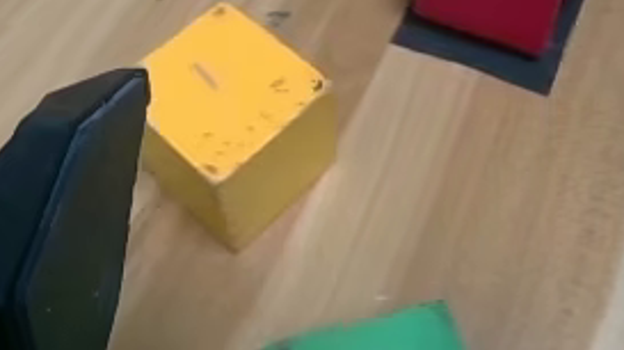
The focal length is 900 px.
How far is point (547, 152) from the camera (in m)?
0.247
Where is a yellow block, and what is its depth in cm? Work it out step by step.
Location: (243, 117)
Edge pixels: (160, 48), (302, 190)
Apparent span = √((302 - 160)² + (190 - 48)²) = 201 px
Physical span ≈ 5.1 cm
Distance from the camera = focal length × physical span / apparent span = 900 × 5.1 / 201 = 22.8 cm
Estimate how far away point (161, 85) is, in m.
0.214
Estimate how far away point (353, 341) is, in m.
0.176
